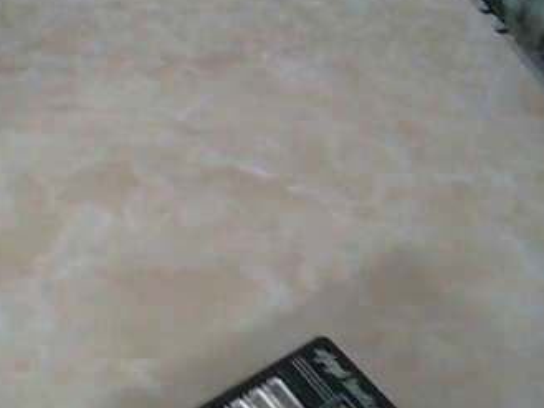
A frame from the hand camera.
Question: Work out how far the point at (324, 169) is from the camera's viewpoint. Measure in cm. Just the number.
Answer: 31.6

Question: Work out how far the point at (220, 103) is from the camera's viewpoint. Measure in cm. Just the number.
Answer: 34.6

Question: Work out how far the point at (172, 398) is from the camera's viewpoint. Measure in cm. Just the number.
Answer: 21.4

